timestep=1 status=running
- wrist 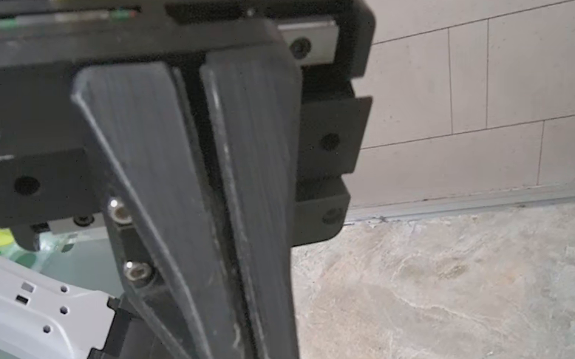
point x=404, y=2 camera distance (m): 0.531
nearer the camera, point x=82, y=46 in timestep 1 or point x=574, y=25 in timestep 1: point x=82, y=46 in timestep 1
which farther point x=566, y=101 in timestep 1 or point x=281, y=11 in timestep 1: point x=566, y=101 in timestep 1
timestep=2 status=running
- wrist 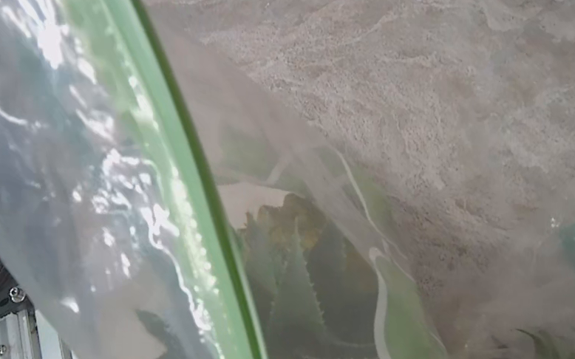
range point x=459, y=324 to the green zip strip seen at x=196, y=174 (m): 0.307
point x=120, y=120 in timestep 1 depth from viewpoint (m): 0.099
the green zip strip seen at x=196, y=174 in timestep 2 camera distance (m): 0.082
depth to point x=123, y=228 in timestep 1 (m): 0.118
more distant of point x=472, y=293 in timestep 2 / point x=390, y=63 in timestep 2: point x=390, y=63 in timestep 2
